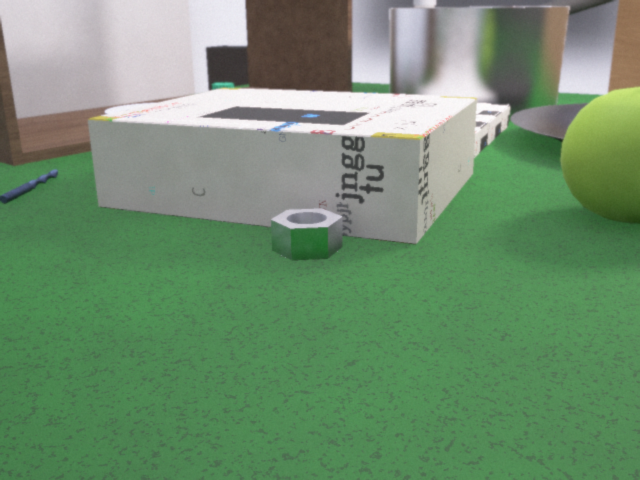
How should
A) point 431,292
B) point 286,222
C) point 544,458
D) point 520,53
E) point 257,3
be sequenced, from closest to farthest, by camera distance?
1. point 544,458
2. point 431,292
3. point 286,222
4. point 520,53
5. point 257,3

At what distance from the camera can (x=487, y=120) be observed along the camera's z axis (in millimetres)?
599

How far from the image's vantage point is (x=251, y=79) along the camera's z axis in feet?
3.186

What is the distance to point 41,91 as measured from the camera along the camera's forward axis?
39.77 inches

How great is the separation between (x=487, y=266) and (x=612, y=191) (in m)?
0.090

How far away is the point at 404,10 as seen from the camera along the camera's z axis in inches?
28.70

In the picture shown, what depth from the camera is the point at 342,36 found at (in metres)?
0.850

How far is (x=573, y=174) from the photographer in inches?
14.81

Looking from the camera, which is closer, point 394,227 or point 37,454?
point 37,454

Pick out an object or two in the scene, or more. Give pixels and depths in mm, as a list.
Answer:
- nut (307, 235): 333 mm
- pot (482, 52): 694 mm

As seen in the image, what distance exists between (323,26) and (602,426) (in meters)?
0.744

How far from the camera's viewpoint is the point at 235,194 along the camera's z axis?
1.277 ft

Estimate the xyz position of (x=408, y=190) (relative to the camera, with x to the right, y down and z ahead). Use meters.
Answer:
(0.046, -0.026, 0.348)

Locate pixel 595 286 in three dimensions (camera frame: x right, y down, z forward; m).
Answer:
(0.123, 0.021, 0.302)

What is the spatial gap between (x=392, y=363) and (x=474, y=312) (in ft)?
0.183

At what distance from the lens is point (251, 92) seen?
0.524 m

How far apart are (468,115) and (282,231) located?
185 mm

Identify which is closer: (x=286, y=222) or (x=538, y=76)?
(x=286, y=222)
